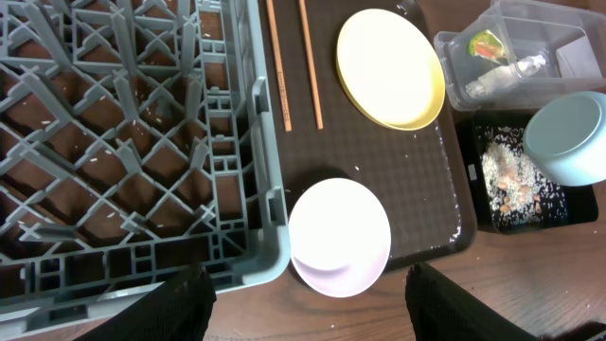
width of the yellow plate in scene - 18.6 centimetres.
